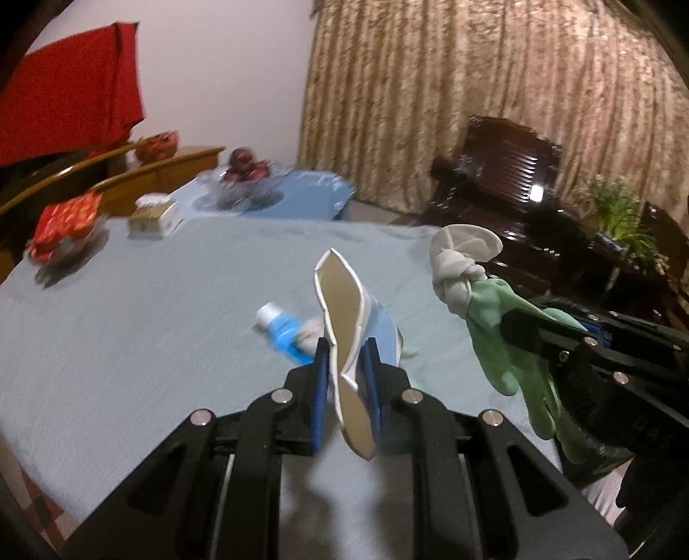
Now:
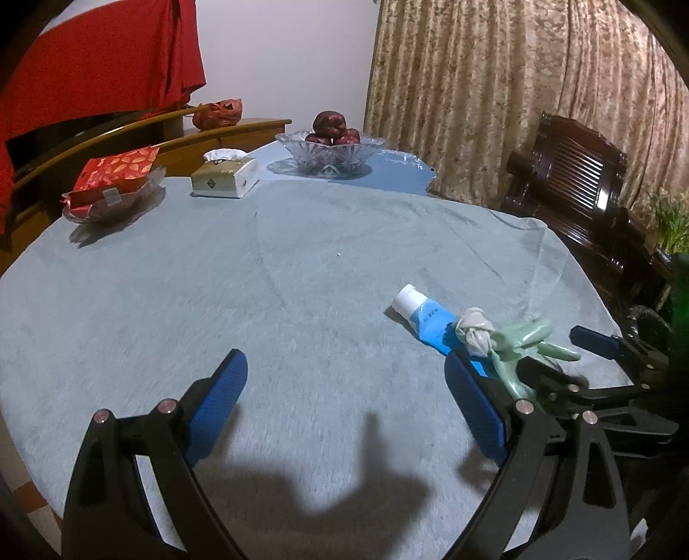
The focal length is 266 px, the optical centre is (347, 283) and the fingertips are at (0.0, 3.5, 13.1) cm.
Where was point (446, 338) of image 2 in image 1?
[293, 344]
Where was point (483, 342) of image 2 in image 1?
[311, 346]
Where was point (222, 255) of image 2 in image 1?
[146, 290]
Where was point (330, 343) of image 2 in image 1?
[204, 356]
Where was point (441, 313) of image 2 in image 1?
[292, 324]
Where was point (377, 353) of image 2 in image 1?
[238, 359]
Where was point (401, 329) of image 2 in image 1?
[260, 340]
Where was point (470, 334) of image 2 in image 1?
[301, 339]
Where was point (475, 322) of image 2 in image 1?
[307, 329]
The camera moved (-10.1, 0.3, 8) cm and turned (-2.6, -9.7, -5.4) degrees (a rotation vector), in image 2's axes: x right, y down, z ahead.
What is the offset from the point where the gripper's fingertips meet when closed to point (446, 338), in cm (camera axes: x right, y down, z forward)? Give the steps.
In image 1: (293, 344)
Lens distortion: too large to triangulate
Depth by eye: about 21.4 cm
Right of the camera: about 8.6 cm
Down from the camera: about 4.7 cm
Offset = (right, down, depth) - fingertips = (8.6, 4.7, 21.4) - (0.0, 3.5, 13.1) = (8.6, 1.2, 8.3) cm
Between the fingers? no
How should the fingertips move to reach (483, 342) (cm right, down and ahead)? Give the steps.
In image 1: (311, 346)
Lens distortion: too large to triangulate
Depth by eye: about 18.8 cm
Right of the camera: about 10.8 cm
Down from the camera: about 4.7 cm
Offset = (right, down, depth) - fingertips = (10.8, 4.7, 18.8) - (0.0, 3.5, 13.1) = (10.8, 1.2, 5.7) cm
Between the fingers? no
